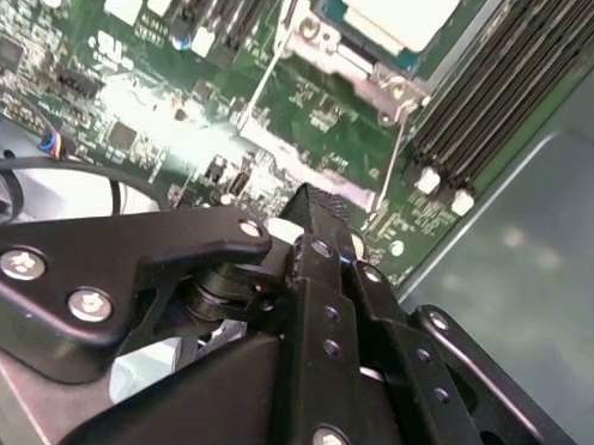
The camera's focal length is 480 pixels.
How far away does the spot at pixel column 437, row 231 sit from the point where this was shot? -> roughly 25.1 centimetres
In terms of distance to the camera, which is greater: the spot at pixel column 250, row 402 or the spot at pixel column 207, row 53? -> the spot at pixel column 207, row 53
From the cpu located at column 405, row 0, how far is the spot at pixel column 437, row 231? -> roughly 11.4 centimetres
